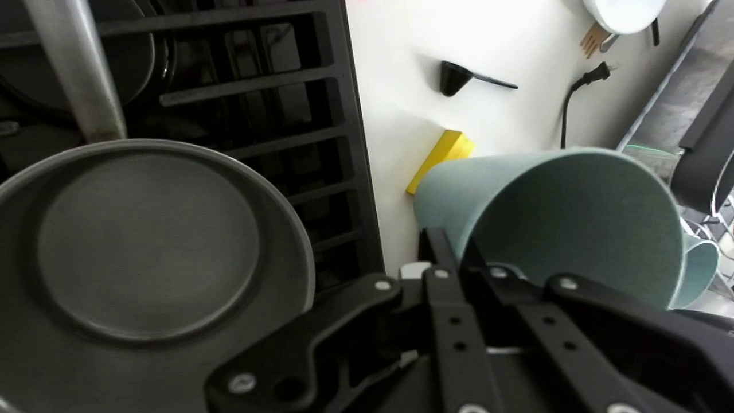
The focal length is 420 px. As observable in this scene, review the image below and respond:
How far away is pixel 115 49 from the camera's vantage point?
320 mm

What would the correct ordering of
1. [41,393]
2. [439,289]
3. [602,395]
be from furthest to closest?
1. [41,393]
2. [439,289]
3. [602,395]

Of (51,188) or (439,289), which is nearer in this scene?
(439,289)

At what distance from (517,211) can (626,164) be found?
0.249 ft

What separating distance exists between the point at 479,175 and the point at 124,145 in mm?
177

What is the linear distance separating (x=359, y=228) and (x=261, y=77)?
0.164 metres

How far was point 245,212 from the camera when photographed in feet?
1.142

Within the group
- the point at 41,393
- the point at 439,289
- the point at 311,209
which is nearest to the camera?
the point at 439,289

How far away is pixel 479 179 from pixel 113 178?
0.860 ft

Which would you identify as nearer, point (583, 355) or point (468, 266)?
point (583, 355)

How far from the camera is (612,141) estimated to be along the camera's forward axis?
57.1 cm

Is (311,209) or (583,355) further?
(311,209)

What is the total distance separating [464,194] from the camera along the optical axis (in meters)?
0.167

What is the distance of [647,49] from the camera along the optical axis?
549 millimetres

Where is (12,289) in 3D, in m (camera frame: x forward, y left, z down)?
(0.273, 0.231, 0.052)

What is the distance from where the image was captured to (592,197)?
18.5 centimetres

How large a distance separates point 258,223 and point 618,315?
0.960 ft

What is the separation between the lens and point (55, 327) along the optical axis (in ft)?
0.975

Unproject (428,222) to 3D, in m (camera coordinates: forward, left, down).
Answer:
(0.197, -0.027, 0.007)

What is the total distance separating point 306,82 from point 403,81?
0.335 feet

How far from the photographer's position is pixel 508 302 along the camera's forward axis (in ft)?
0.356

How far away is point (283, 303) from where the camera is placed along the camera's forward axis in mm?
322

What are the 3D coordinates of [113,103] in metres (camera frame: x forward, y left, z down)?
(0.220, 0.134, -0.055)
